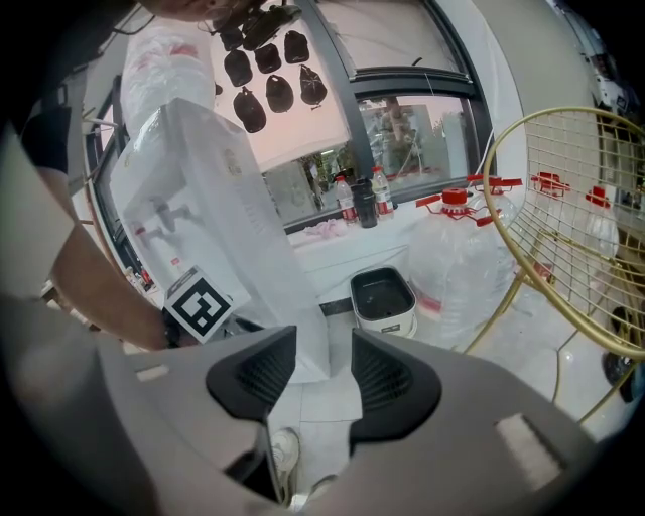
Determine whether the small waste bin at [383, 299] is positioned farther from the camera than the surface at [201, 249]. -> yep
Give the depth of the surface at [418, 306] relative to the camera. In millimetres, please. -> 450mm
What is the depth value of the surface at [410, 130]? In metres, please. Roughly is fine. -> 0.70m
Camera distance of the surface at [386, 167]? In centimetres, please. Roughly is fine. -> 80cm
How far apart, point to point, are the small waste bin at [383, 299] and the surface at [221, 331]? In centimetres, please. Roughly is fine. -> 58cm
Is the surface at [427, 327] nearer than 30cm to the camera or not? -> nope
